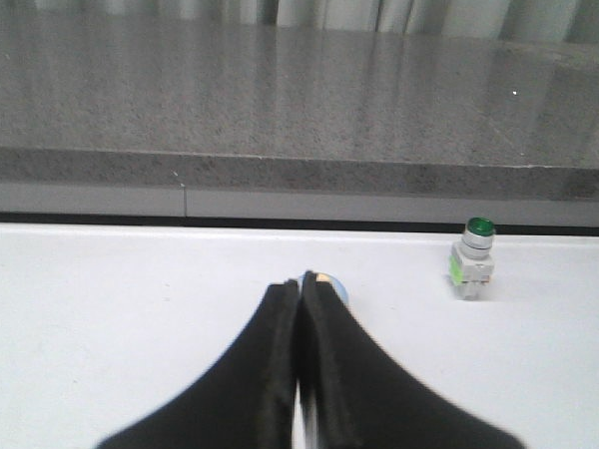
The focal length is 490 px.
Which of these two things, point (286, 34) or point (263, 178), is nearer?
point (263, 178)

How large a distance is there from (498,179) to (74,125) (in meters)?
0.463

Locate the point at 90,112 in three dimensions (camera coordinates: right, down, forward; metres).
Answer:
(-0.241, -0.130, 0.563)

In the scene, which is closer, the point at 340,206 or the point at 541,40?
the point at 340,206

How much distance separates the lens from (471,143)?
22.41 inches

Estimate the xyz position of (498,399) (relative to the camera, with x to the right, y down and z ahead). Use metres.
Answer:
(0.157, 0.137, 0.396)

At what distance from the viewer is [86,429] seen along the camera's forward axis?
34.9 centimetres

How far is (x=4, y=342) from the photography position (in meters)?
0.402

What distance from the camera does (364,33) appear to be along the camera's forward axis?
103.9cm

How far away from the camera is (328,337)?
0.295ft

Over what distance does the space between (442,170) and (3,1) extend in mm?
996

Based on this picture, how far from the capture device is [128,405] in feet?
1.201

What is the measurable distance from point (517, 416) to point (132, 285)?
1.134 ft

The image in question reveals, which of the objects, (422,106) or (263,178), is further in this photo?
(422,106)

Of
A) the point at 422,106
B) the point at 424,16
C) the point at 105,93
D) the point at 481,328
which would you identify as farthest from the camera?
the point at 424,16

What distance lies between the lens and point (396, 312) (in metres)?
0.465

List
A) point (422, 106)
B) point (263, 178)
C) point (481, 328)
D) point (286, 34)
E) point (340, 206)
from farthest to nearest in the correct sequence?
point (286, 34) → point (422, 106) → point (340, 206) → point (263, 178) → point (481, 328)

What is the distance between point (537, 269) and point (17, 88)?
65.3cm

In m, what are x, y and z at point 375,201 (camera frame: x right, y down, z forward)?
(0.087, -0.027, 0.555)

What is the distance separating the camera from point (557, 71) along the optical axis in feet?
2.857

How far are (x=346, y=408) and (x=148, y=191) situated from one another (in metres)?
0.496

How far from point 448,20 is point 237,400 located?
47.71 inches

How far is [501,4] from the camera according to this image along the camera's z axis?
1079 millimetres
